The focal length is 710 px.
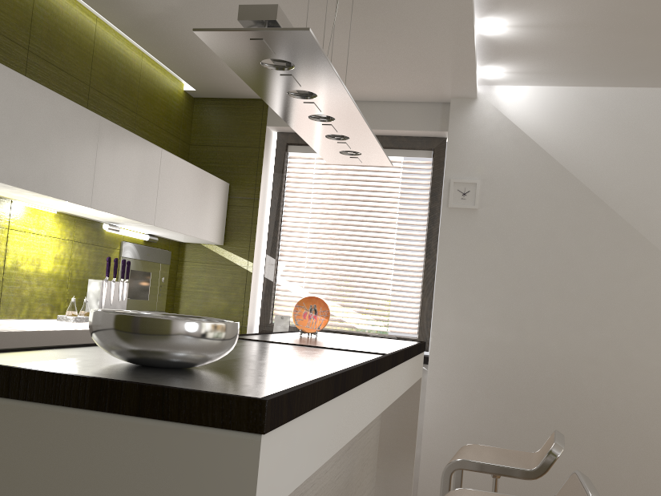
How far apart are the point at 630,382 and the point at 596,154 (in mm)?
1371

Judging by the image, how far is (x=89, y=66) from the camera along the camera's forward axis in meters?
3.76

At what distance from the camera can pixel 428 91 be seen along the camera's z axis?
4481mm

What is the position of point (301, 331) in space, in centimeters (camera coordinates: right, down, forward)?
(-14, 40, 338)

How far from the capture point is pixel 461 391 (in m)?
4.38

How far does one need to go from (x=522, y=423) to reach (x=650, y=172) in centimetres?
167

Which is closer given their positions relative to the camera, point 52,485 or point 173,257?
point 52,485

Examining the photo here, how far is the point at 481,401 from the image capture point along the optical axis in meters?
4.35

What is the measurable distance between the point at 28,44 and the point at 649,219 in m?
3.50

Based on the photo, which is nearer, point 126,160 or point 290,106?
point 290,106

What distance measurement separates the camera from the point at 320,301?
3.43 metres

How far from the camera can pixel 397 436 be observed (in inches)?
154

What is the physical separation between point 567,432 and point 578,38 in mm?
2233

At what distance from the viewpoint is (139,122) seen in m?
4.32

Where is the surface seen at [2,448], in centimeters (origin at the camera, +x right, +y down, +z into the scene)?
(-56, 34, 118)

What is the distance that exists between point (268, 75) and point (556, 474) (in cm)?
313

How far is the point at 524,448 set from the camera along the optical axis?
4.27 meters

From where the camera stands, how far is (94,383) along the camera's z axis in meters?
1.15

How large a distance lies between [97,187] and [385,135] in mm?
2236

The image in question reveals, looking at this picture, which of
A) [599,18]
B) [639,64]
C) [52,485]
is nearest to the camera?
[52,485]

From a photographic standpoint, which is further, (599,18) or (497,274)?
(497,274)

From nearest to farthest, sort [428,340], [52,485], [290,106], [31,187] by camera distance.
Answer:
[52,485]
[290,106]
[31,187]
[428,340]

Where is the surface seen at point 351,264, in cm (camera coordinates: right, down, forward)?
(14, 12, 492)
